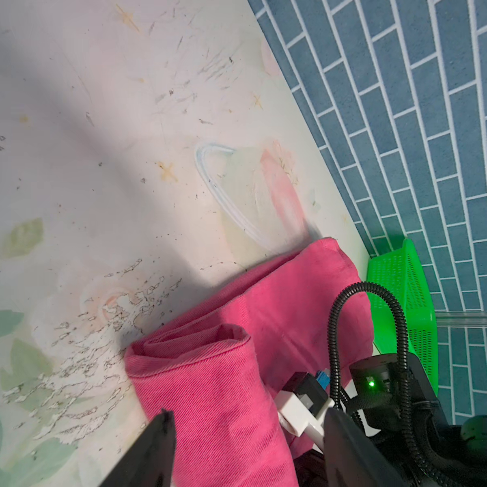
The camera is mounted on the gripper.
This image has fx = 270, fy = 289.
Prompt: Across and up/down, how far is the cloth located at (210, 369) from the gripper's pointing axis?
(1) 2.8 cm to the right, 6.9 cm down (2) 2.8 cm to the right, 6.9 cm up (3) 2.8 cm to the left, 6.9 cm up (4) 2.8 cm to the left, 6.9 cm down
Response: (4)

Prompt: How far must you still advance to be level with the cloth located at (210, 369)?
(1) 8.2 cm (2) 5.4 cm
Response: (1)

